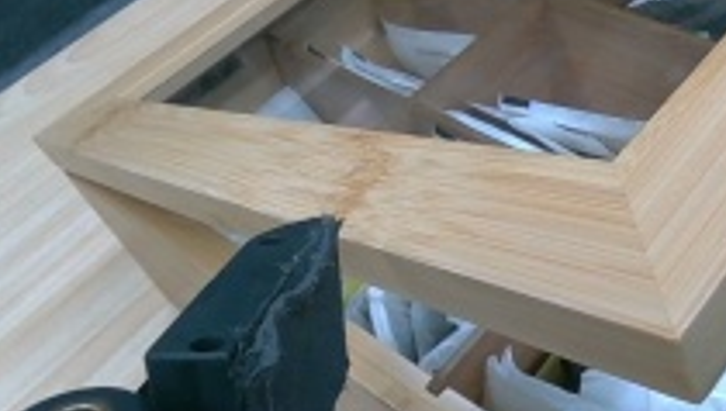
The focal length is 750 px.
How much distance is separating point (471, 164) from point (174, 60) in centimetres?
17.5

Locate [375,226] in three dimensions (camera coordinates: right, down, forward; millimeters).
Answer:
(2, 4, 124)

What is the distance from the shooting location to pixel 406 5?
1.028 ft

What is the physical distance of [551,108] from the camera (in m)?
0.24

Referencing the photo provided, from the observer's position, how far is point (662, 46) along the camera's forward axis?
0.769ft

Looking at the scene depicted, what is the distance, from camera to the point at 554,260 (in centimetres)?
9.2

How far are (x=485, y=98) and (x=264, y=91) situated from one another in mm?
79

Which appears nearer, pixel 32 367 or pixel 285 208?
pixel 285 208

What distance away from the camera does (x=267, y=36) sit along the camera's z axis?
28.2 centimetres

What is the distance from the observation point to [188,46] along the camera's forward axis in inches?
10.89

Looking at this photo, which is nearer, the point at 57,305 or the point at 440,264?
the point at 440,264

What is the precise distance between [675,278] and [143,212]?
192mm

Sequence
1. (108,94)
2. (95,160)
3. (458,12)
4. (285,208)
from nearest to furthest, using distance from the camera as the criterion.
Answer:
(285,208)
(95,160)
(108,94)
(458,12)

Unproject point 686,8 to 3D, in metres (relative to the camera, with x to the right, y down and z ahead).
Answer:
(0.109, -0.067, 0.246)

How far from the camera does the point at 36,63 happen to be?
175.7cm

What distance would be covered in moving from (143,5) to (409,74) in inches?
8.59

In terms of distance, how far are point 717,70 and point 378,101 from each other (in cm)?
15.3

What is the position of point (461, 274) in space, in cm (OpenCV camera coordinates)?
(1.3, 0.9, 10.0)

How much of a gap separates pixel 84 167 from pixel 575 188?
18.2 cm

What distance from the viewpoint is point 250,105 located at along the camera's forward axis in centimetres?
28.1

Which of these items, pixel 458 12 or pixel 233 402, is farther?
pixel 458 12

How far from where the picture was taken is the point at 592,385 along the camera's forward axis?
18.3cm

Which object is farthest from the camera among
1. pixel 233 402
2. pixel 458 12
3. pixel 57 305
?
pixel 57 305
